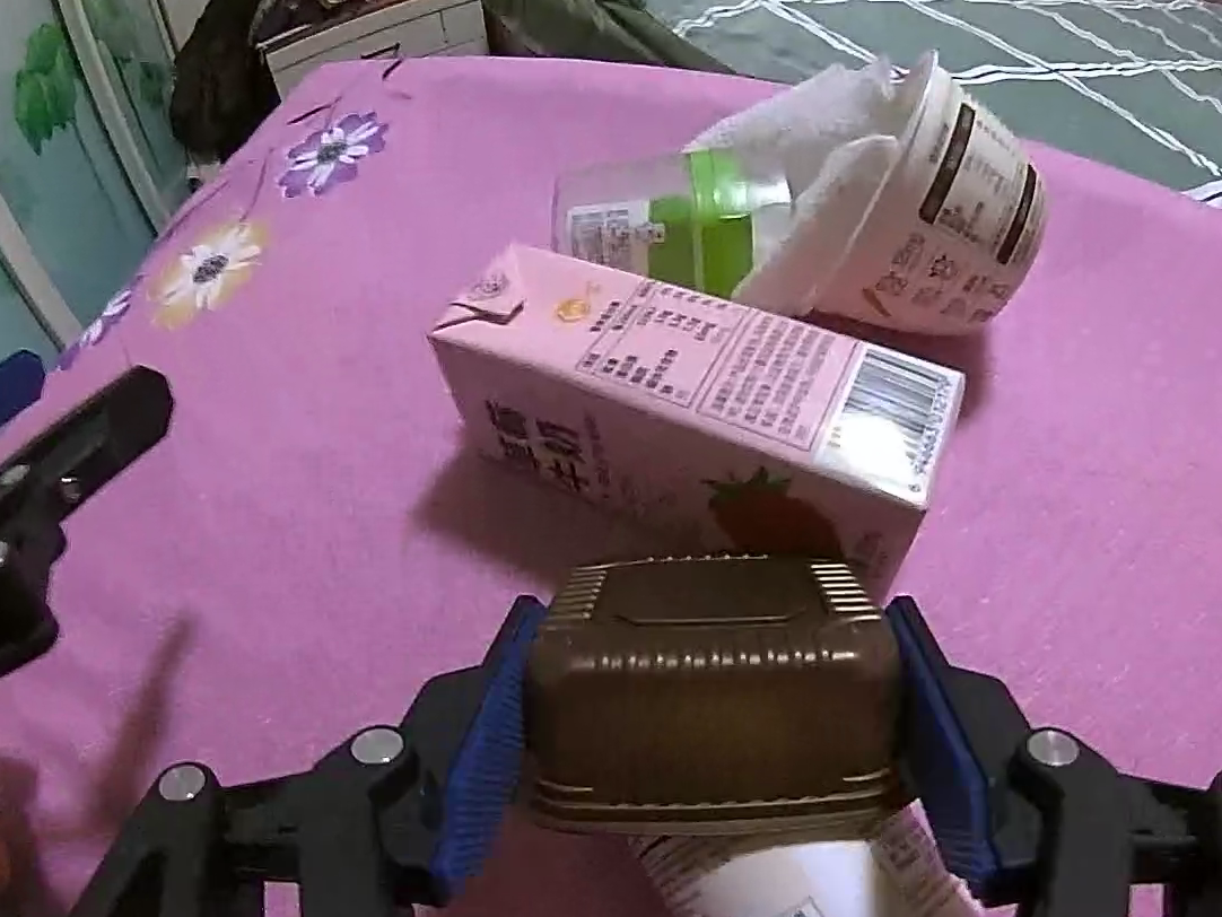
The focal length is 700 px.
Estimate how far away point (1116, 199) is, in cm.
25.0
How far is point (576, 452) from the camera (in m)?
0.168
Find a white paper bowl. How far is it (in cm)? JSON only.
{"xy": [944, 220], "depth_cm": 16.9}
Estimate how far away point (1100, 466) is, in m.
0.188
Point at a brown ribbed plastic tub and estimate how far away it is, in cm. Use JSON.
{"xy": [706, 686], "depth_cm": 9.6}
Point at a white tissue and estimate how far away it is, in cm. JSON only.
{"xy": [808, 132], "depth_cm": 23.2}
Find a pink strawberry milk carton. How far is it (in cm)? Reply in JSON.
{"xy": [696, 403], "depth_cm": 14.2}
